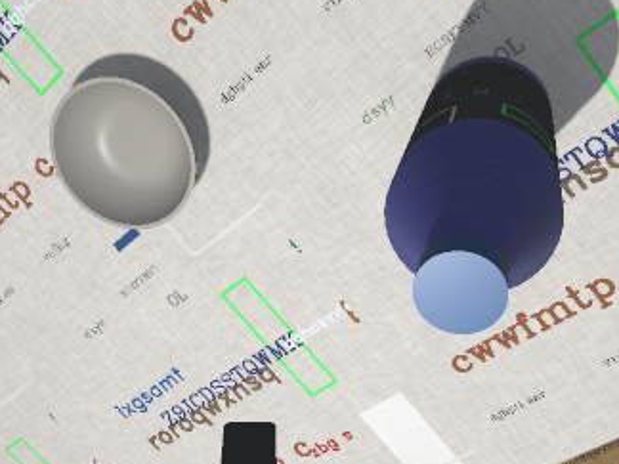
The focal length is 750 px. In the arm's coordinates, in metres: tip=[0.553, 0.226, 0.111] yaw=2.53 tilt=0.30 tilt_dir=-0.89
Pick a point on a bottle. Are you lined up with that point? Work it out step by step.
Bottle: pixel (476, 193)
Spot straight below the gripper: (497, 152)
Error right in the image ≈ -0.004 m
Error up in the image ≈ -0.009 m
Image right, in the arm's axes = (cos(yaw), sin(yaw)) = (cos(2.53), sin(2.53)) = (-0.819, 0.574)
Image up, in the arm's axes = (-sin(yaw), cos(yaw)) = (-0.574, -0.819)
Move = error right × image right + error up × image up = -0.004 × (-0.819, 0.574) + (-0.009) × (-0.574, -0.819) = (0.008, 0.005) m
Target = tip + move = (0.553, 0.226) + (0.008, 0.005) = (0.561, 0.231) m
Distance to move = √(0.008² + 0.005²) = 0.009 m
Lined up (within 0.02 m)? 0.009 < 0.02, so yes
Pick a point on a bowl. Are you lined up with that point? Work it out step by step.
Bowl: pixel (123, 153)
Spot straight below the gripper: (497, 152)
Error right in the image ≈ -0.226 m
Error up in the image ≈ -0.073 m
Image right, in the arm's axes = (cos(yaw), sin(yaw)) = (cos(2.53), sin(2.53)) = (-0.819, 0.574)
Image up, in the arm's axes = (-sin(yaw), cos(yaw)) = (-0.574, -0.819)
Move = error right × image right + error up × image up = -0.226 × (-0.819, 0.574) + (-0.073) × (-0.574, -0.819) = (0.227, -0.070) m
Target = tip + move = (0.553, 0.226) + (0.227, -0.070) = (0.780, 0.156) m
Distance to move = √(0.227² + (-0.070)²) = 0.238 m
Lined up (within 0.02 m)? 0.238 ≥ 0.02, so no
